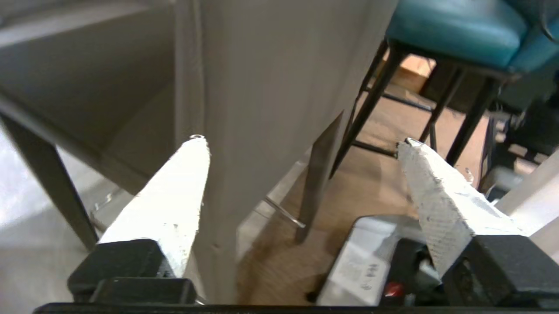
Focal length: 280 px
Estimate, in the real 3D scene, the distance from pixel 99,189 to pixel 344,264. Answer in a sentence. The estimated distance from pixel 344,264 to pixel 99,189 is 76.5 centimeters.
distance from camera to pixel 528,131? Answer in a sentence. In this image, the depth of pixel 528,131 is roughly 57.1 centimeters.
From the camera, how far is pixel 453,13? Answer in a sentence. The estimated depth of pixel 453,13 from the camera is 63.2 centimeters.
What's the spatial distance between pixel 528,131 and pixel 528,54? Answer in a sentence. The distance from pixel 528,131 to pixel 528,54 is 19.7 centimeters.
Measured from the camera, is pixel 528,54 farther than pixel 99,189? No
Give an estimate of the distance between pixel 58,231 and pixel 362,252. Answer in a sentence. Pixel 362,252 lies at a distance from pixel 58,231 of about 80.7 centimeters.
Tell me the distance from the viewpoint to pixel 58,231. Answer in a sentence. The estimated depth of pixel 58,231 from the camera is 77.5 centimeters.
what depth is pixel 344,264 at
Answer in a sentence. Pixel 344,264 is at a depth of 61.7 centimeters.
